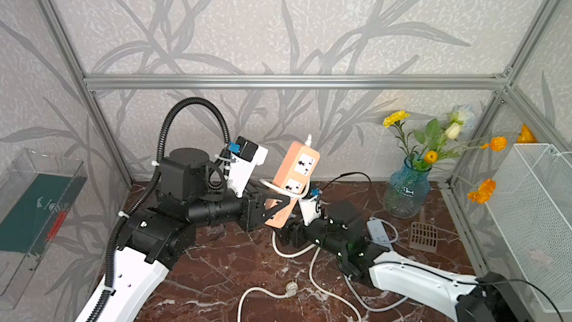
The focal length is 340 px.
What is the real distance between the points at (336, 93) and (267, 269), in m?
0.564
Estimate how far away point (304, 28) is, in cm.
87.8
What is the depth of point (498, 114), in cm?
102.1
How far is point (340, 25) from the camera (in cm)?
86.8
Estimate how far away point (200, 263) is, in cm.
101.8
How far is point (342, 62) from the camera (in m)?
0.943
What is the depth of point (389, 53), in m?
0.924
